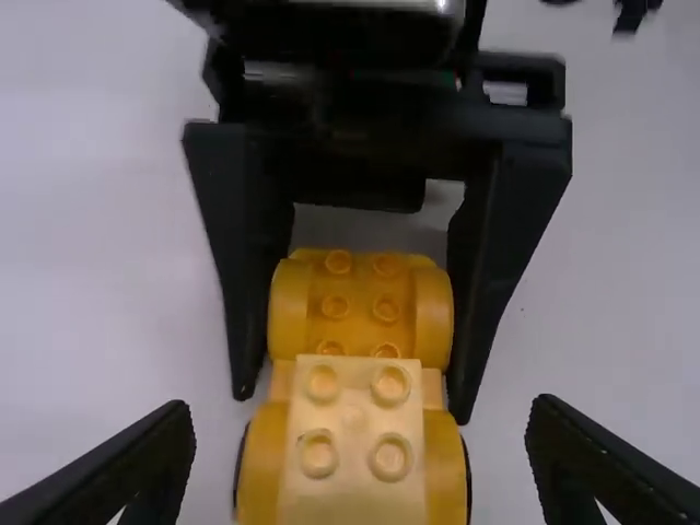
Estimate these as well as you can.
### I need the depth offset of the point at (593, 403) relative to the point at (249, 347), please. Tell me briefly.
Measured from the camera, the point at (593, 403) sits behind the point at (249, 347) by 0.021 m.

### Where along the depth axis is the point at (222, 354), counting from the camera? Tell me briefly.
The point at (222, 354) sits 0.150 m from the camera.

### What distance separates the point at (351, 290) from the camera? Tell me briefly.
Relative to the camera, the point at (351, 290) sits at a depth of 0.140 m.

